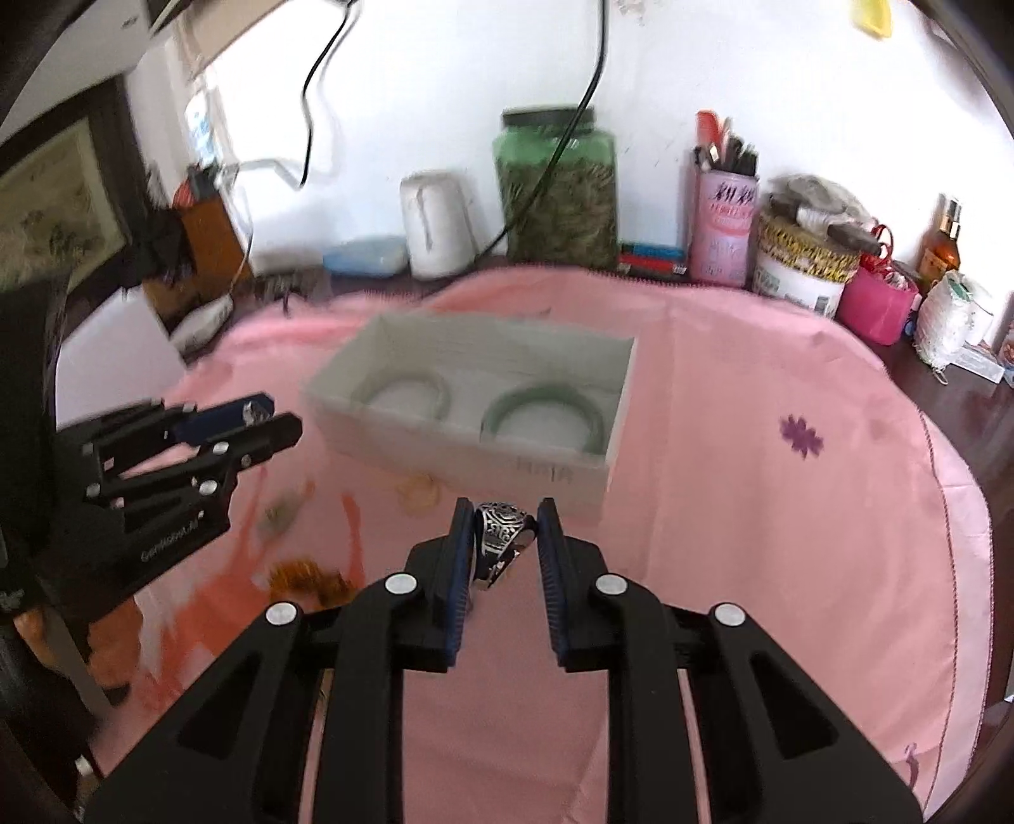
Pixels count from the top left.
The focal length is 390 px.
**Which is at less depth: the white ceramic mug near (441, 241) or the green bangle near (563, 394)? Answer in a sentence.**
Comparing how far the white ceramic mug near (441, 241) and the green bangle near (563, 394) are from the camera, the nearer is the green bangle.

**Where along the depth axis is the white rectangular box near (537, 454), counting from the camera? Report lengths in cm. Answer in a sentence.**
The image puts the white rectangular box near (537, 454) at a depth of 16.5cm.

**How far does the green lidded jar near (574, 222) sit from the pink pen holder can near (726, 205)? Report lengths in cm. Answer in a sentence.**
Going straight from the pink pen holder can near (726, 205) to the green lidded jar near (574, 222) covers 13.9cm.

